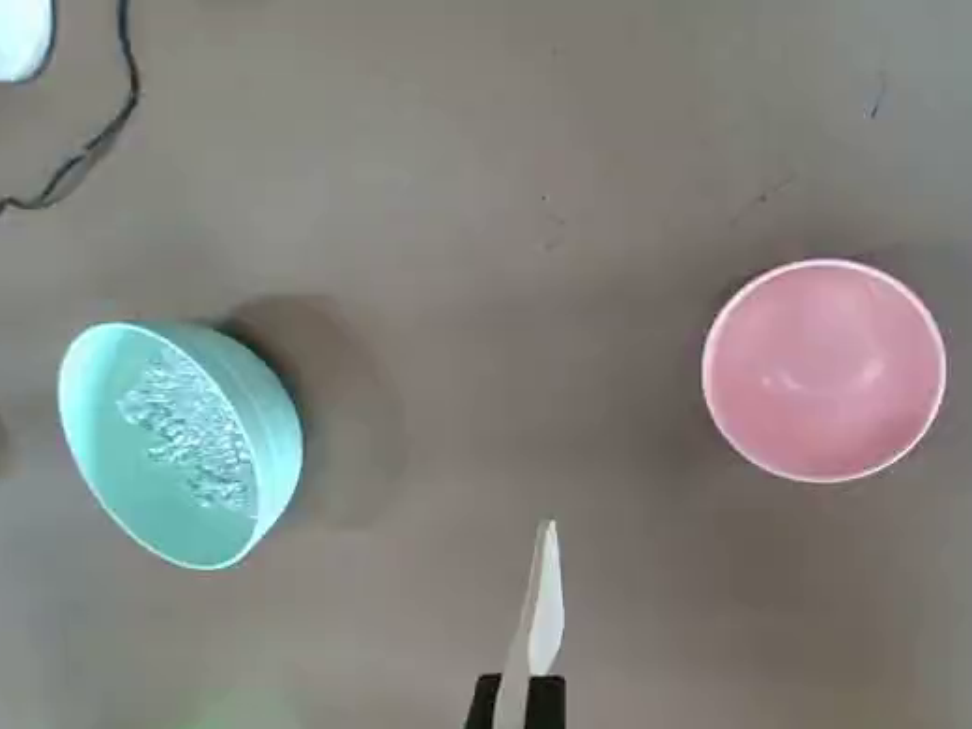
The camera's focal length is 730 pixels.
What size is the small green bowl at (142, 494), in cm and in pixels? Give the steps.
True size ≈ 19.3 cm
Opposite edges: (81, 333), (271, 523)
Size in the image = √((271 - 81)² + (523 - 333)²) = 269 px
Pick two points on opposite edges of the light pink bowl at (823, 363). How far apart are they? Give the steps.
True size ≈ 11.8 cm
Opposite edges: (703, 371), (944, 371)
Size in the image = 944 - 703 = 241 px
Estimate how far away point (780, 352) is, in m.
0.417
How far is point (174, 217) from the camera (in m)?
0.570
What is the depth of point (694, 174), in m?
0.410
